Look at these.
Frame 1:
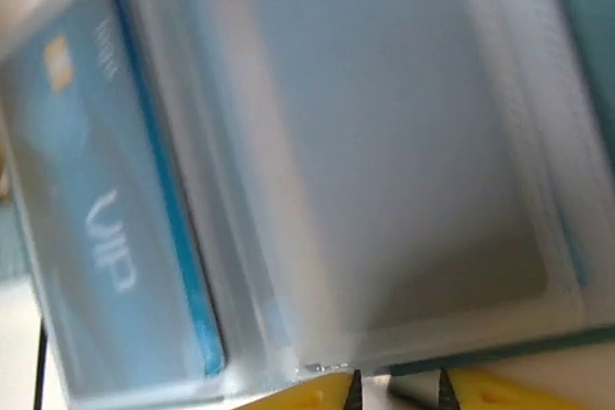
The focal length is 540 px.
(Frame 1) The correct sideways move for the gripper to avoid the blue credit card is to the right.
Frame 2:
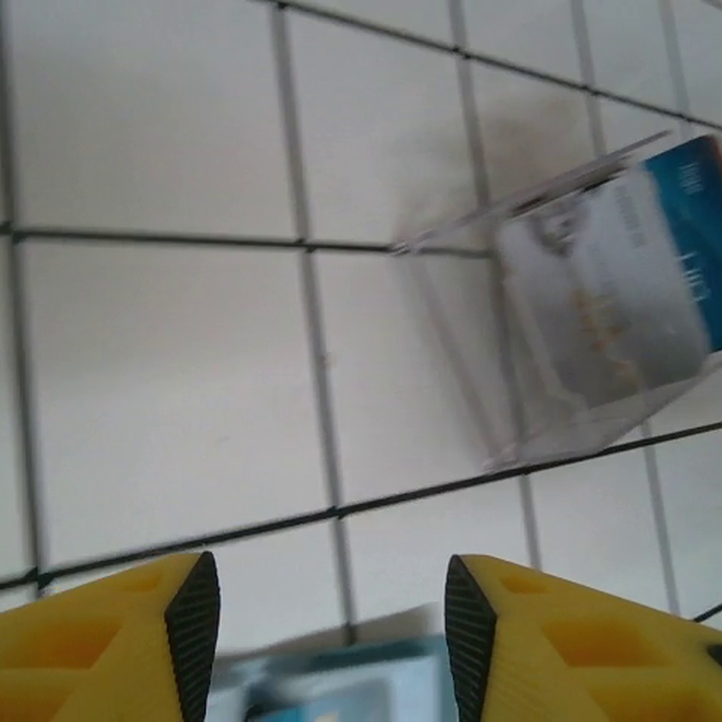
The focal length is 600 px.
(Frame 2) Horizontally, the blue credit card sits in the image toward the right.
